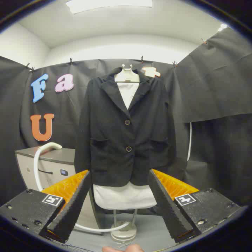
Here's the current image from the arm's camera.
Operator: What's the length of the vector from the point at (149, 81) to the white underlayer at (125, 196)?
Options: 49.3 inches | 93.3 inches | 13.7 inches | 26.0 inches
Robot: 26.0 inches
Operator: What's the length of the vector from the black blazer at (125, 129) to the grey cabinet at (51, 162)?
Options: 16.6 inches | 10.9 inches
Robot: 16.6 inches
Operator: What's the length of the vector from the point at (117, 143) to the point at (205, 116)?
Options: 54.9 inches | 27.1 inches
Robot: 27.1 inches
